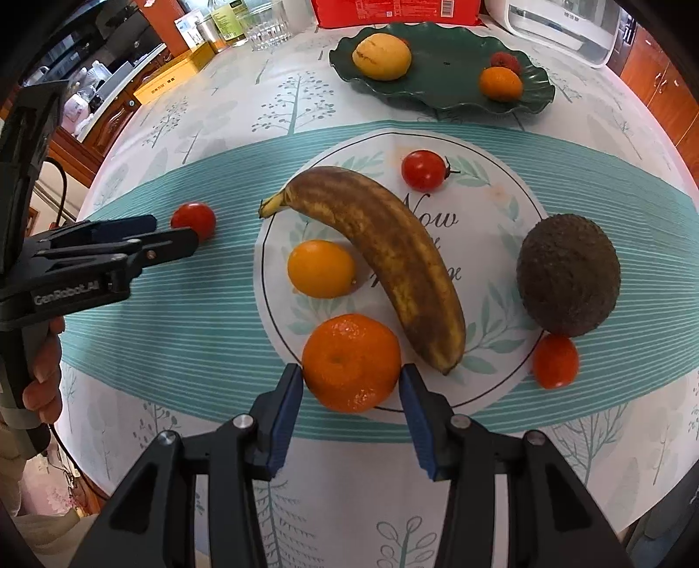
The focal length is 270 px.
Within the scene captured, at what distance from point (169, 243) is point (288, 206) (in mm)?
78

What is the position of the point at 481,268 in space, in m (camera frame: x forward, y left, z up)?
(0.143, -0.077, 0.019)

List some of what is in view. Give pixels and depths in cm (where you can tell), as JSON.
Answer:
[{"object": "browned banana", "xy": [389, 258], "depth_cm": 12.1}, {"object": "green dish", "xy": [441, 57]}, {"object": "orange", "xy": [351, 362], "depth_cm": 10.8}, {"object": "white plate", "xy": [494, 219], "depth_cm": 14.9}, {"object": "smaller yellow-orange citrus", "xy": [320, 268], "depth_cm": 13.0}, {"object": "avocado", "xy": [568, 272], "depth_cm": 8.4}]

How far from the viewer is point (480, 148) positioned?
163mm

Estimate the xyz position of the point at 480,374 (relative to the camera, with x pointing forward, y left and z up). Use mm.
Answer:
(129, -71, -40)

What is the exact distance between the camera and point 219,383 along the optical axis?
152 millimetres

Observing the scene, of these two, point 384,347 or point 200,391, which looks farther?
point 200,391

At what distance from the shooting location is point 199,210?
15.9 centimetres

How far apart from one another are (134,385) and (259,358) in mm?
135

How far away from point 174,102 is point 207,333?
43.2 centimetres

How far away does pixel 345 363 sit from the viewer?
0.11 m

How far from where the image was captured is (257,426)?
0.07 m

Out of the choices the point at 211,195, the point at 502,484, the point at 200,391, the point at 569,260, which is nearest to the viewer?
the point at 569,260

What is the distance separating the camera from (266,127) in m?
0.20

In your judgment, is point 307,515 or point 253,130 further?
point 253,130

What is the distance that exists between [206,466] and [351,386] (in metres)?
0.07

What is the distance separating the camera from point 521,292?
11.5cm

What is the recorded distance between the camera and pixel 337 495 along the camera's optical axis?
124mm
